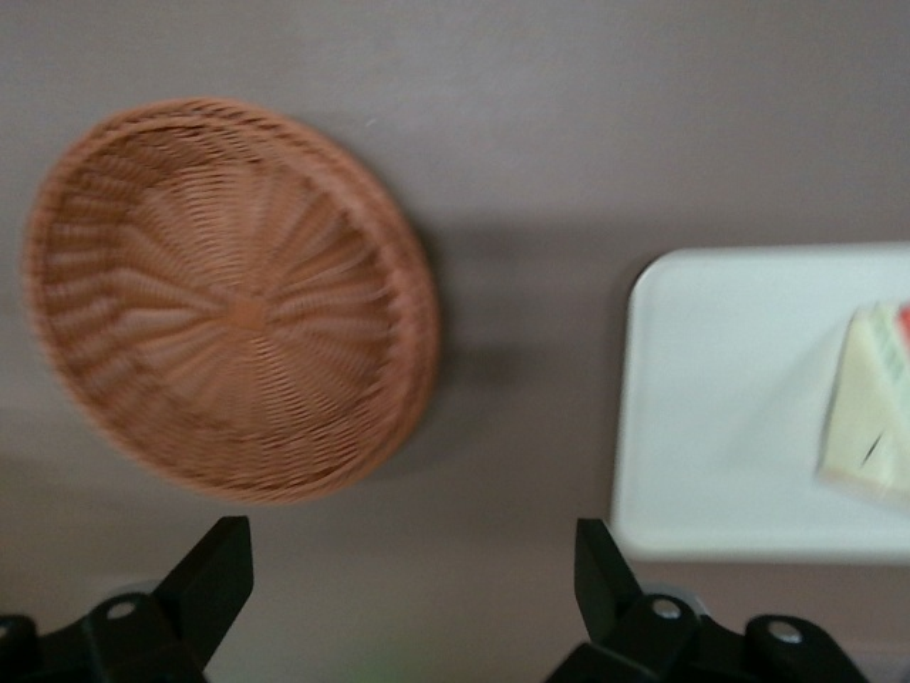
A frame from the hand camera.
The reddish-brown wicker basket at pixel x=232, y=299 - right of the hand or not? no
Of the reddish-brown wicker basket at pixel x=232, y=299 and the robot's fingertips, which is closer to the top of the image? the reddish-brown wicker basket at pixel x=232, y=299
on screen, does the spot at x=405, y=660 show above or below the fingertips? below
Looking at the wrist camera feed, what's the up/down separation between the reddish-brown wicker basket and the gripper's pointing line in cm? up: 4.6
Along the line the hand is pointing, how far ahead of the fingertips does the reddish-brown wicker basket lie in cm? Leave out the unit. 26.8
